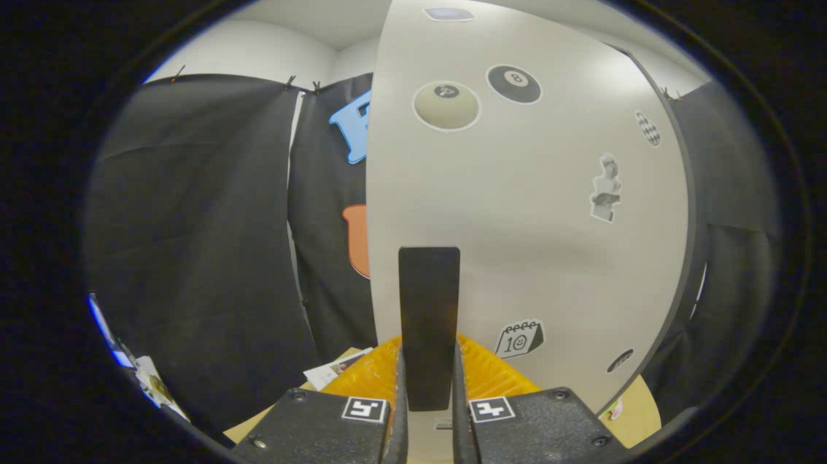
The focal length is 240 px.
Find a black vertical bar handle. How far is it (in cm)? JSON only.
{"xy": [428, 347], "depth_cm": 12.5}
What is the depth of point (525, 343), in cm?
16.2
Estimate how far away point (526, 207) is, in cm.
15.0
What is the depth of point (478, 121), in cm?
14.2
